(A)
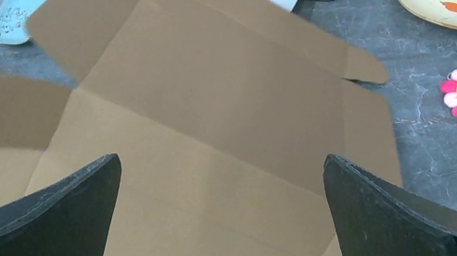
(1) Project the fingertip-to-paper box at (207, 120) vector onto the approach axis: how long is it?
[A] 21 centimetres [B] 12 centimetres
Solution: B
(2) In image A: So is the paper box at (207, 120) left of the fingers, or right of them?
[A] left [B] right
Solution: A
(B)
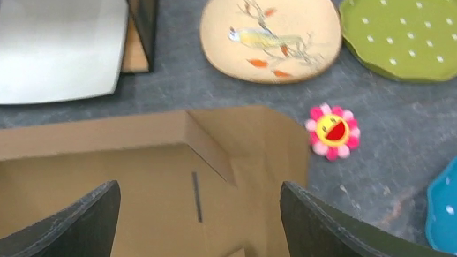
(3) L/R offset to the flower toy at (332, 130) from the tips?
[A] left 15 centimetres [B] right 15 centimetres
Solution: B
